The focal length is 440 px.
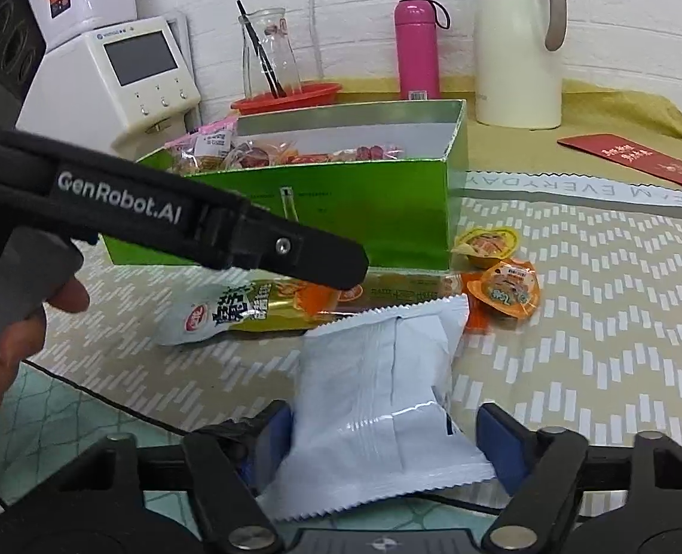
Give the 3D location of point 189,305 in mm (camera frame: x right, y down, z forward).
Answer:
(-95, 17, 268)

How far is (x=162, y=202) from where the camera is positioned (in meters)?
0.103

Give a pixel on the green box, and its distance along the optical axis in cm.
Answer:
[355, 210], 25.5 cm

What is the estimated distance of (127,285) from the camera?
31.1 centimetres

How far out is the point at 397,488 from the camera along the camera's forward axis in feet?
0.372

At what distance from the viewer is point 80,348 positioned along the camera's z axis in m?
0.251

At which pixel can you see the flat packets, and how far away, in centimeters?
[242, 311], 24.0 centimeters

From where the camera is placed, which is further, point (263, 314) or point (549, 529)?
point (263, 314)

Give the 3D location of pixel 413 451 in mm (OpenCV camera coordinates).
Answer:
(19, 47, 113)

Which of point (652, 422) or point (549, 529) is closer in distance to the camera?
point (549, 529)

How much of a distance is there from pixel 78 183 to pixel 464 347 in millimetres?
172

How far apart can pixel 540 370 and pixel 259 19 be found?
2.198ft

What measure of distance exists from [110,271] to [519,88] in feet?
1.784

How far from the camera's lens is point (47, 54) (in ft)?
2.219

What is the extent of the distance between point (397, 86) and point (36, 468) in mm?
731

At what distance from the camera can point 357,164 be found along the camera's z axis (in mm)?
240

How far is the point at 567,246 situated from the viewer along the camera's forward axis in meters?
0.268

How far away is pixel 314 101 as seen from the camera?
2.130 feet

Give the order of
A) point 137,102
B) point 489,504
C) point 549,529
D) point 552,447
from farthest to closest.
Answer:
point 137,102 > point 489,504 > point 552,447 > point 549,529

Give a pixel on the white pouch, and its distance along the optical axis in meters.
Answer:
(385, 389), 0.125 meters
